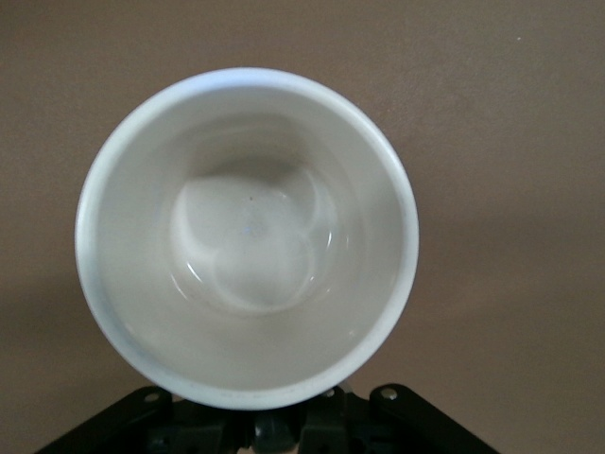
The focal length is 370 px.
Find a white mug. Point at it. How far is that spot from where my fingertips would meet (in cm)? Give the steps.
Where the fingertips would meet: at (280, 361), depth ~ 16.4 cm
White mug: at (247, 224), depth ~ 17.5 cm
Ahead = object depth - fingertip depth = 17.5 - 16.4 = 1.1 cm
Right of the fingertips ~ -1.7 cm
Down from the fingertips ~ -6.2 cm
Distance = sqrt(ahead**2 + right**2 + down**2) = sqrt(1.1**2 + (-1.7)**2 + (-6.2)**2) = 6.5 cm
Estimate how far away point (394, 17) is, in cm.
18.3
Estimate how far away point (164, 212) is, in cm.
15.7
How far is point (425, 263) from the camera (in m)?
0.194
